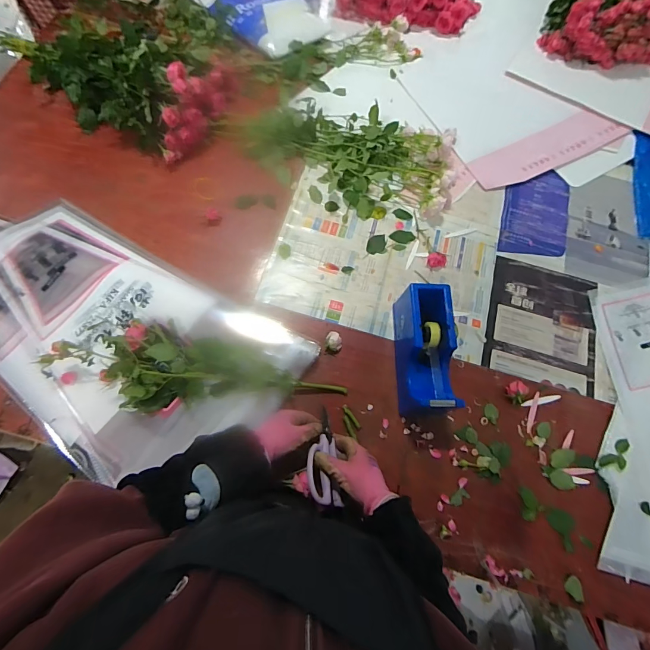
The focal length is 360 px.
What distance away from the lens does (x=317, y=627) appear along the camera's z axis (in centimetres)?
23.1

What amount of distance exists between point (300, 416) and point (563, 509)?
431mm

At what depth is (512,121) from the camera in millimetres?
831

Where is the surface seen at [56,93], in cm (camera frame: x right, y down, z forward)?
(-56.7, -49.0, 76.4)

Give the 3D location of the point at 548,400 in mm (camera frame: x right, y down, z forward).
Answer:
(383, 130, 619)

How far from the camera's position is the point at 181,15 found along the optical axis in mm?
867

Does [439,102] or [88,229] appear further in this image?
[439,102]

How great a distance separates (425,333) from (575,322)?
32.3 cm

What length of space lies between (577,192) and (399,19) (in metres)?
0.575

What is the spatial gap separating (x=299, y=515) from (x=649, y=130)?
3.437 feet

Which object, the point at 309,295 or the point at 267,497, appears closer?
the point at 267,497

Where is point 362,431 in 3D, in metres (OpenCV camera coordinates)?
(0.063, 0.177, 0.600)

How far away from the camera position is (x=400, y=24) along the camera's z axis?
2.816 feet

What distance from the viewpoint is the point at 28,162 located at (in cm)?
71.0

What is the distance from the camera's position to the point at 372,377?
2.069 feet

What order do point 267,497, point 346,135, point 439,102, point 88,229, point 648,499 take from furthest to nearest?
point 439,102 → point 346,135 → point 88,229 → point 648,499 → point 267,497

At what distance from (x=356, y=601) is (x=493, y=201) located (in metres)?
0.754

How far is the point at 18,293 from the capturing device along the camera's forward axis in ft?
2.000

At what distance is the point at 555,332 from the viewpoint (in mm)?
668

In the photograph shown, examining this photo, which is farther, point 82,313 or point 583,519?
point 82,313

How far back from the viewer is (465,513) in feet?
1.828

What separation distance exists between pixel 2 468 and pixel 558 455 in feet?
5.029

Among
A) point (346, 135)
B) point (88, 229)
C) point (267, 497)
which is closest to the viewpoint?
point (267, 497)
